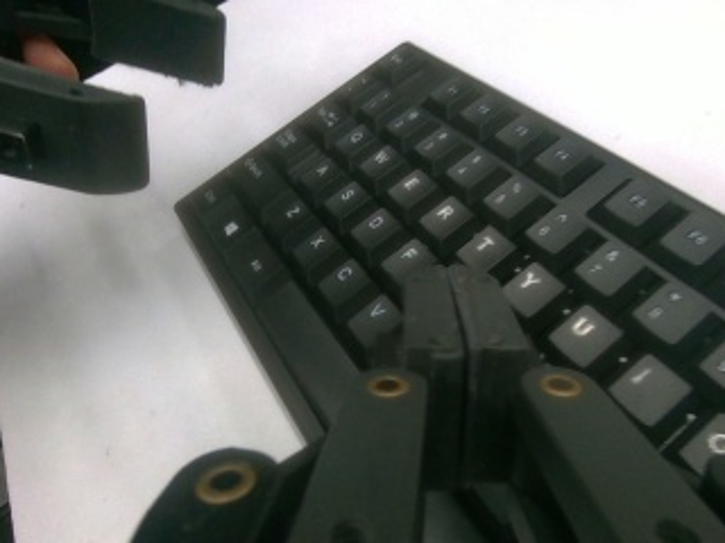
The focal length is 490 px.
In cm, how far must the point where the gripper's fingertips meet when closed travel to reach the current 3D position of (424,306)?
2.7

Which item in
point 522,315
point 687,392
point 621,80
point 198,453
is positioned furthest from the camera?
point 621,80

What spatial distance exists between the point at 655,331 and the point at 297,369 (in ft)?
0.316

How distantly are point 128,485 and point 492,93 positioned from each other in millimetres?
185

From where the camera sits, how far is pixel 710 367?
0.346 feet

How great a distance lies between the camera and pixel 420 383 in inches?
2.73

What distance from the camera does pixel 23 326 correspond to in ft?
0.726

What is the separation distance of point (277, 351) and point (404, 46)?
0.148 metres

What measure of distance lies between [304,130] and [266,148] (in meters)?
0.018

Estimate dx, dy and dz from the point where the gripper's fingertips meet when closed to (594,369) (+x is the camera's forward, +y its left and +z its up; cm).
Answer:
(0.4, -3.8, -1.7)

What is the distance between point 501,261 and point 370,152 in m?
0.071

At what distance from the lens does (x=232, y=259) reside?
18.0 cm

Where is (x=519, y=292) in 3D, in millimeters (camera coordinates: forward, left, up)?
(132, -43, -6)

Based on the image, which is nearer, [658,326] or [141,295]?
[658,326]

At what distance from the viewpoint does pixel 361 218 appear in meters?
0.170

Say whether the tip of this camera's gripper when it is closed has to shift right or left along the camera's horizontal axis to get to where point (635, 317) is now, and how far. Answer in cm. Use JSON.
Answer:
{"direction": "right", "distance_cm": 5.0}

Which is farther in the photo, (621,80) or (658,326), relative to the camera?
(621,80)

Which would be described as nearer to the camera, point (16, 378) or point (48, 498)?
point (48, 498)

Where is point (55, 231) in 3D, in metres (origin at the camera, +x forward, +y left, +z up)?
(0.253, 0.150, 0.020)

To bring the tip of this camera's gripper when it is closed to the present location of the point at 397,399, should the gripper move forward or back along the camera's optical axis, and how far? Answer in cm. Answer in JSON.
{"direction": "back", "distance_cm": 4.5}

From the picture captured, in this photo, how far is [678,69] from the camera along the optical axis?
189 mm

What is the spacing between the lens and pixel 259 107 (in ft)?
0.863

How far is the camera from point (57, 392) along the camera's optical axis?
0.194 m

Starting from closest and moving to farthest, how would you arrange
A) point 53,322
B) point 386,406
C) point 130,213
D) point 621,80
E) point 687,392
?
point 386,406
point 687,392
point 621,80
point 53,322
point 130,213

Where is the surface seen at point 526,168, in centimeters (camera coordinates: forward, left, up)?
(15.7, -5.4, 3.4)

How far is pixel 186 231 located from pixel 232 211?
24mm

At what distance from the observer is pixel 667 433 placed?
103 mm
